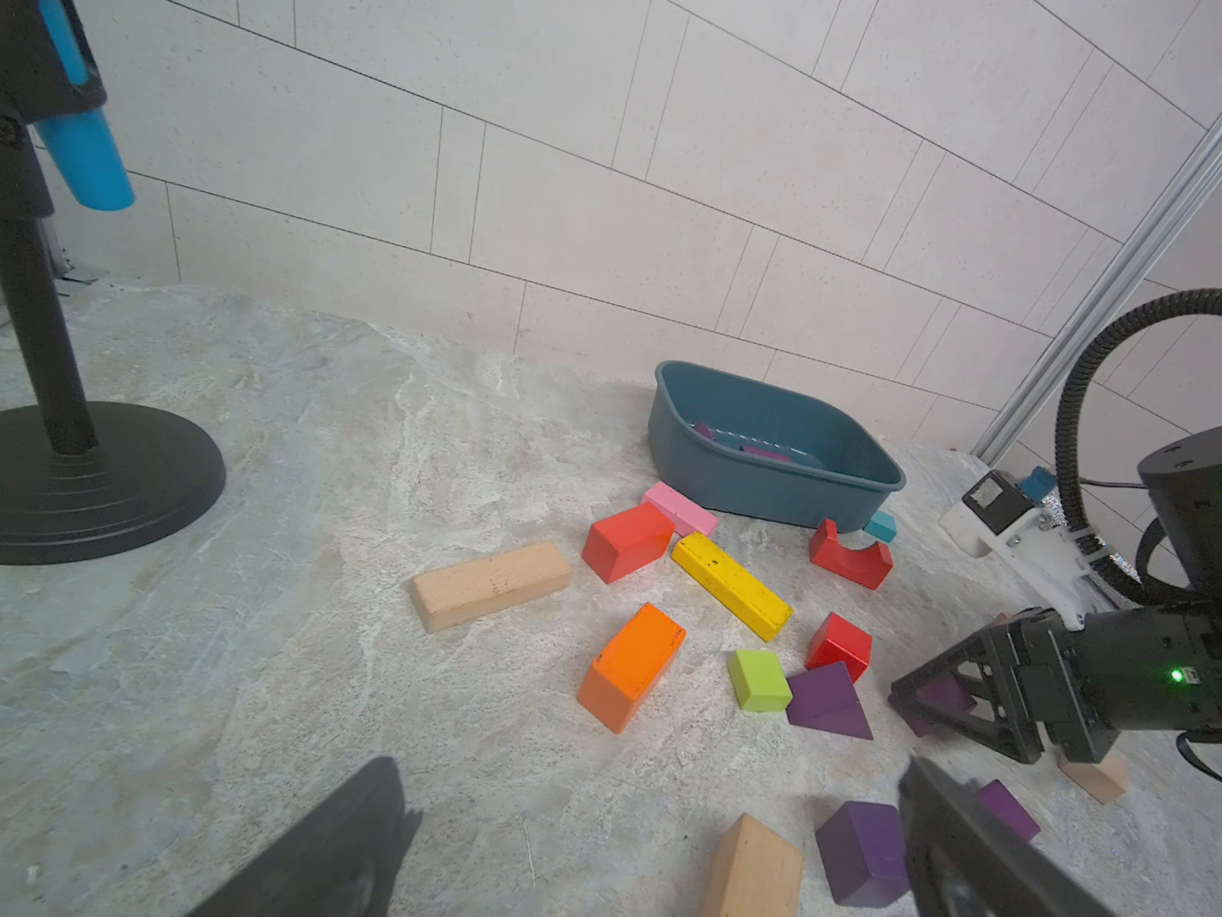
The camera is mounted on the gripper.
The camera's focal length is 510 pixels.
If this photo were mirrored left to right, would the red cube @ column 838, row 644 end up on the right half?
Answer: No.
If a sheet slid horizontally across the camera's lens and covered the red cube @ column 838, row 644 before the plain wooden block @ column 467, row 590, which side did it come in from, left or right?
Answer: Right.
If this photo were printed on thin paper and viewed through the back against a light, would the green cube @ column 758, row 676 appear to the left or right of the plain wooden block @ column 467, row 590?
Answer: Left.
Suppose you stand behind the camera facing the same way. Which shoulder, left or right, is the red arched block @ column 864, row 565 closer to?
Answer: Right.
